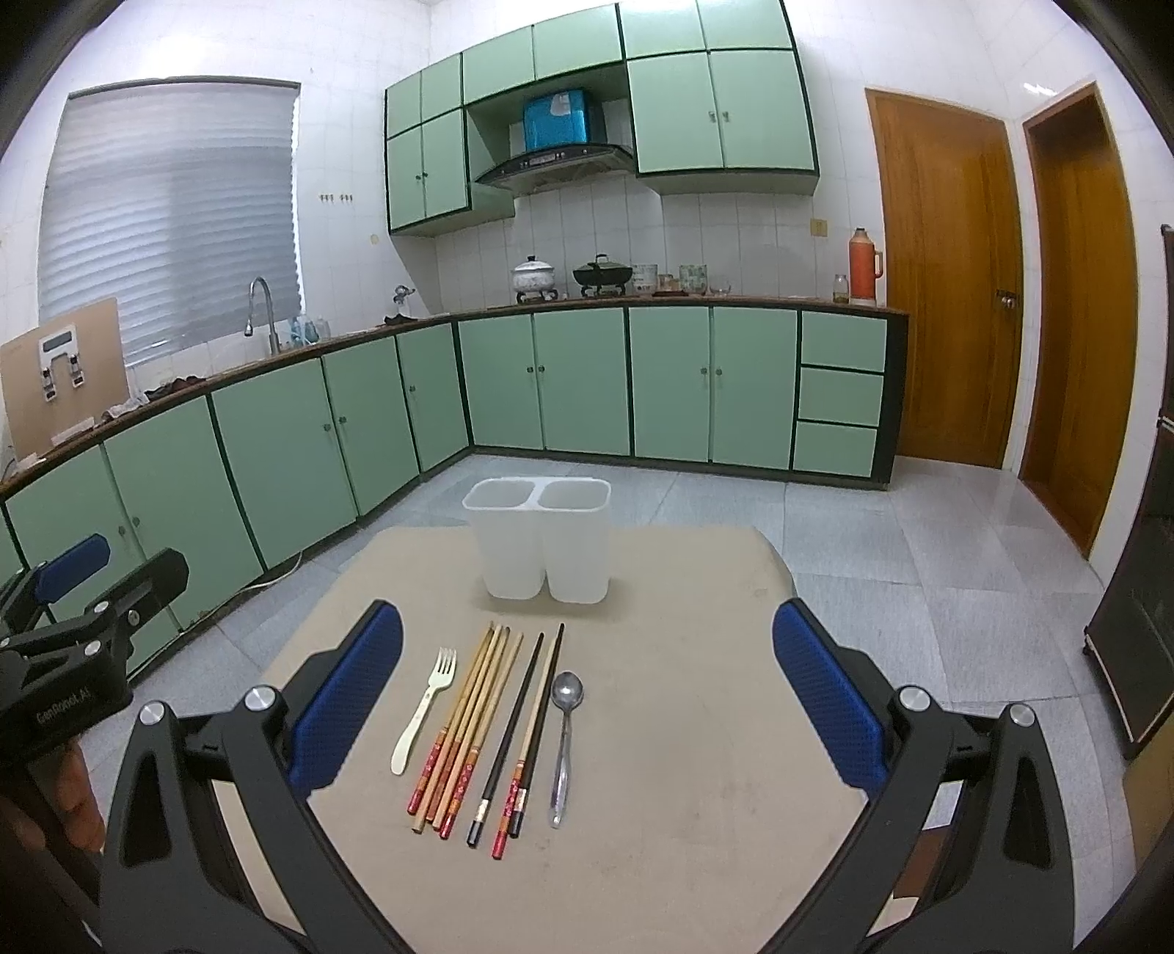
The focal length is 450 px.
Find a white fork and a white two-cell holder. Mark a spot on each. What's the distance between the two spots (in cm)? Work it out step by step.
White fork: at (446, 660), depth ≈ 41.3 cm
White two-cell holder: at (540, 528), depth ≈ 45.2 cm
Difference in the image plane ≈ 16.4 cm
Depth difference = 45.2 − 41.3 = 3.9 cm
Total distance = √(difference in the image plane² + depth difference²) = √(16.4² + 3.9²) = 16.9 cm
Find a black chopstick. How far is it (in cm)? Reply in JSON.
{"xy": [507, 737], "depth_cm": 32.6}
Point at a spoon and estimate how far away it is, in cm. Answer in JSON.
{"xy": [569, 687], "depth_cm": 37.2}
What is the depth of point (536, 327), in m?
2.03
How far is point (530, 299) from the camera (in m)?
2.21
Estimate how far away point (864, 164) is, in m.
1.49
